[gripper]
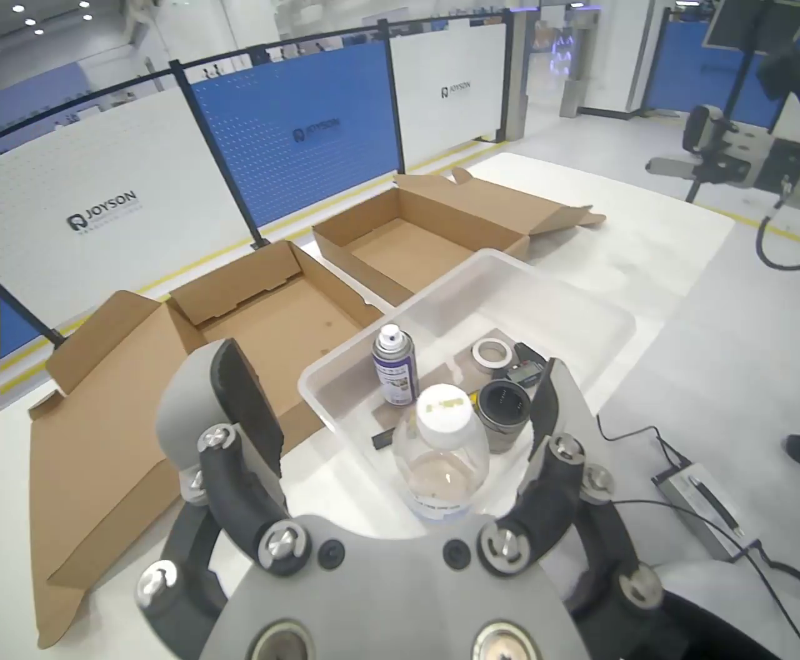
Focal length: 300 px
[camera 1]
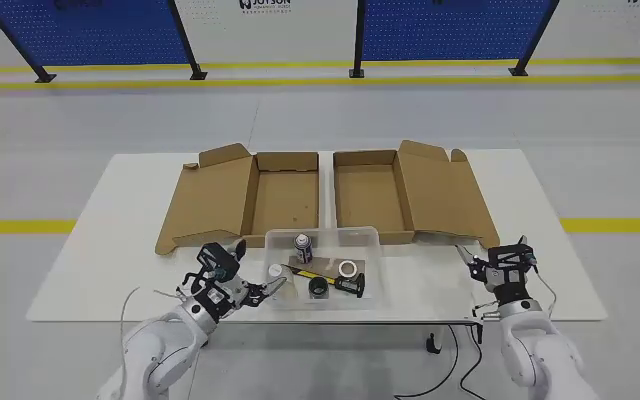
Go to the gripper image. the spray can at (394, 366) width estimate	4.2cm
